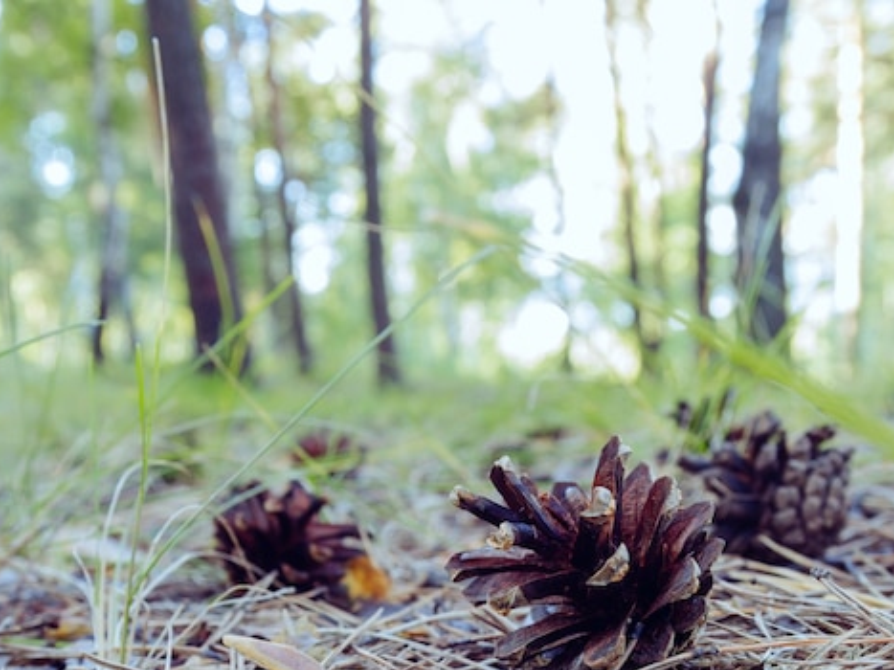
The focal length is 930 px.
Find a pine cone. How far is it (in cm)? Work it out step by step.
Pixel: (590, 569)
Edges: (448, 561), (711, 577)
Apparent size = √((711 - 448)² + (577 - 561)²) = 263 px
True size ≈ 5.0 cm
Depth = focal length × true size / apparent size = 930 × 5.0 / 263 = 17.7 cm
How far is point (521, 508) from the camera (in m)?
0.179
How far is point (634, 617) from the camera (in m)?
0.177
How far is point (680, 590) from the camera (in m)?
0.167
